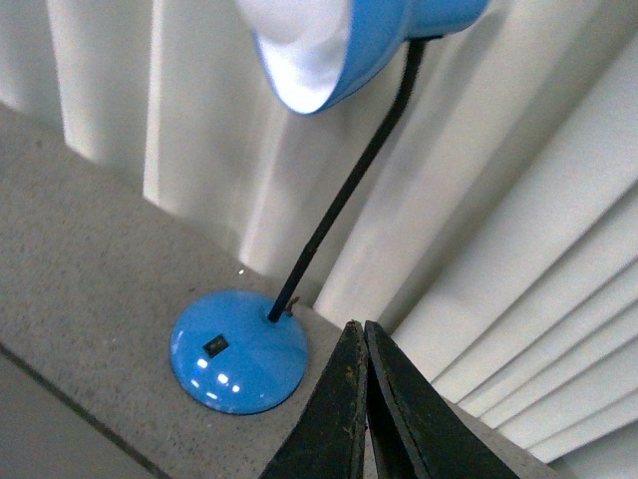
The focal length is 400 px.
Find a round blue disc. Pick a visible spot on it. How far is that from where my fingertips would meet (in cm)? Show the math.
Where the fingertips would meet: pixel (350, 333), depth ≈ 10.0 cm
Round blue disc: pixel (213, 354), depth ≈ 36.8 cm
Forward = object depth − fingertip depth = 36.8 − 10.0 = 26.8 cm
Right of the fingertips ≈ -10.6 cm
Down from the fingertips ≈ 8.0 cm
Straight-line distance = √(forward² + right² + down²) = √(26.8² + (-10.6)² + 8.0²) = 29.9 cm
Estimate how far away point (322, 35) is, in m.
0.183
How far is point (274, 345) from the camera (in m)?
0.407
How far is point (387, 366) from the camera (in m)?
0.081
